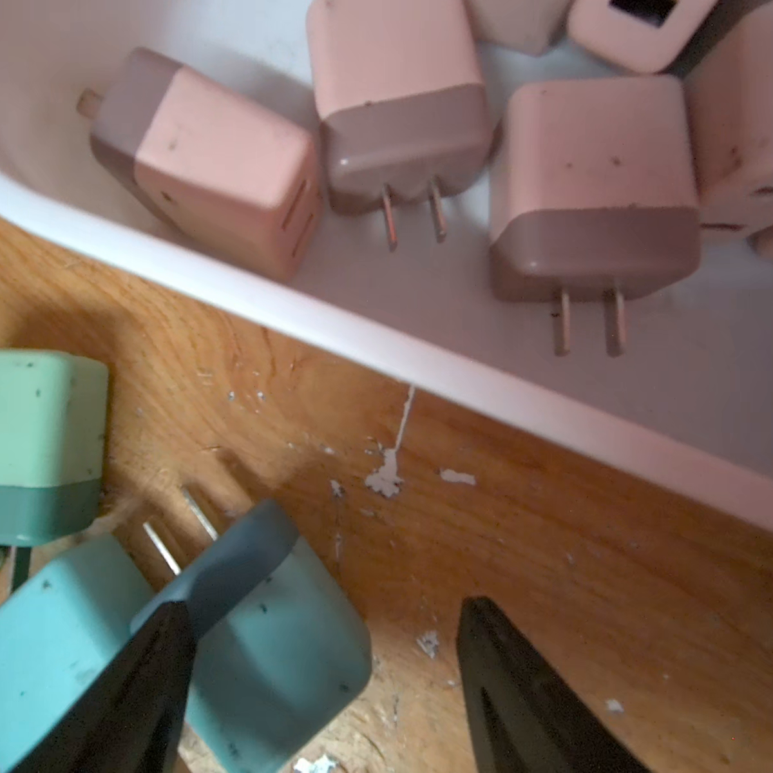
1. Does the dusty pink plug at [211, 159] appear somewhere other than right of the photo's centre?
yes
2. Tapping the dusty pink plug at [211, 159] on its right edge sends it which way, toward the centre or away from the centre of the image?
away from the centre
